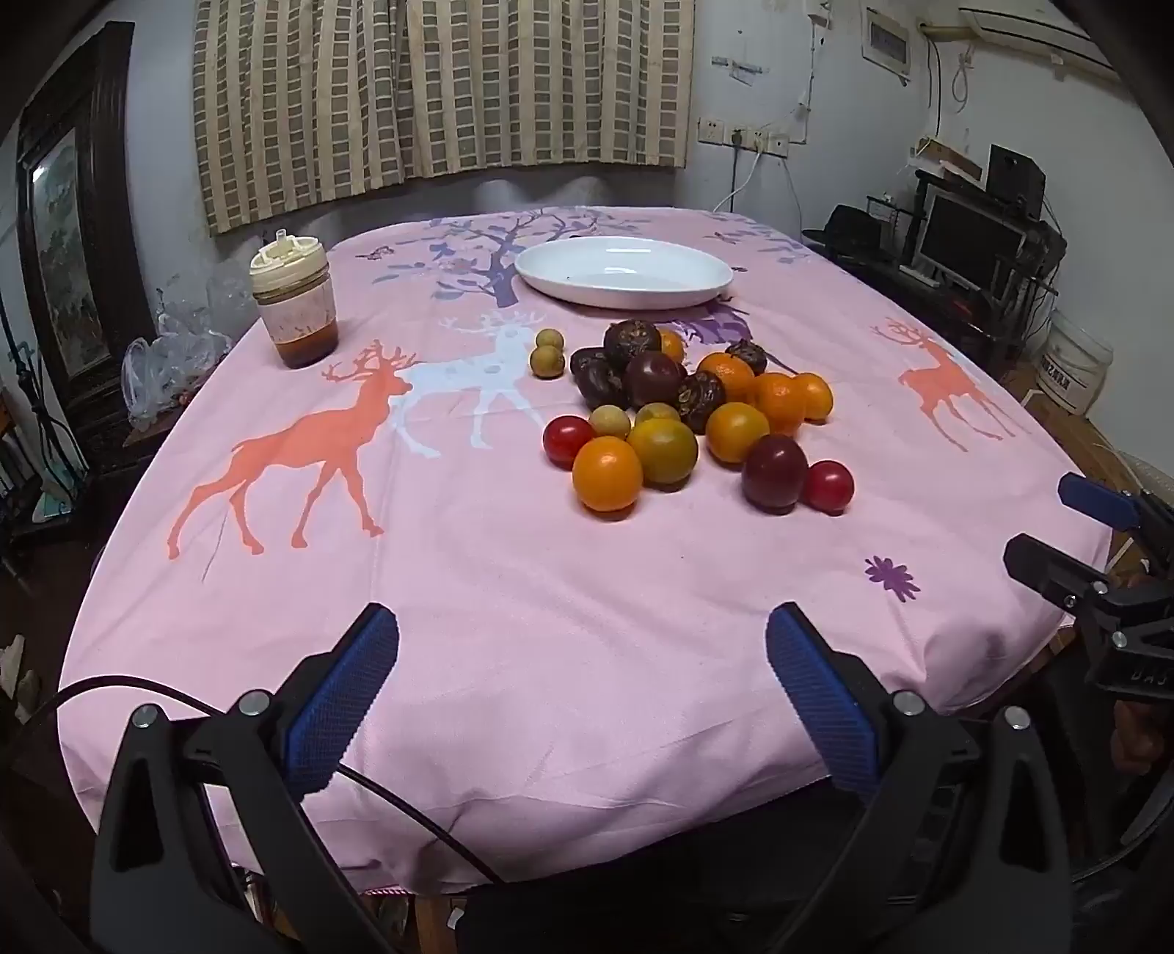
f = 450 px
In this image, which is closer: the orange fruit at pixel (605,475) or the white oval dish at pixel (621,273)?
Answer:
The orange fruit.
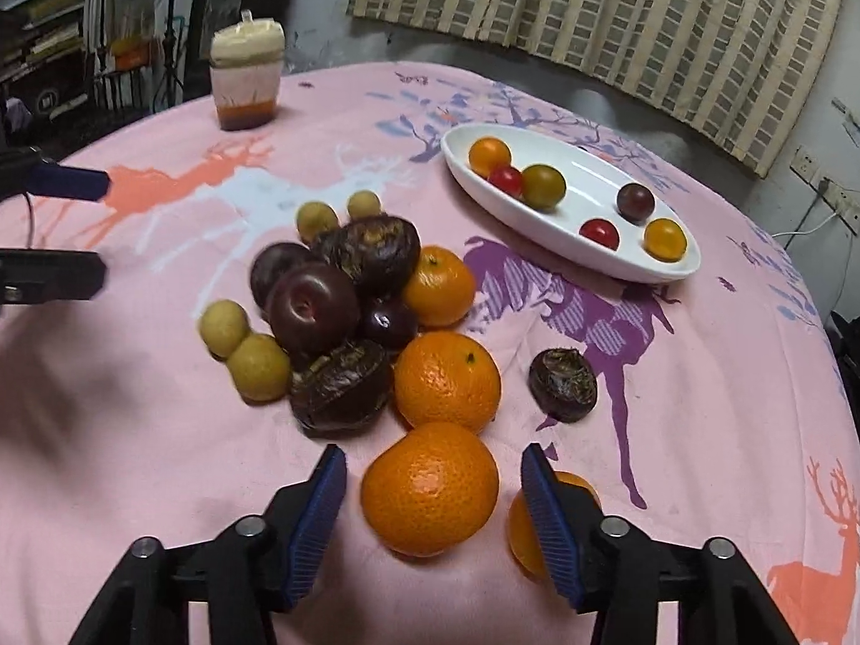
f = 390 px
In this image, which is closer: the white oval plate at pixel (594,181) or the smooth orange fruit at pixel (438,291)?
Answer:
The smooth orange fruit.
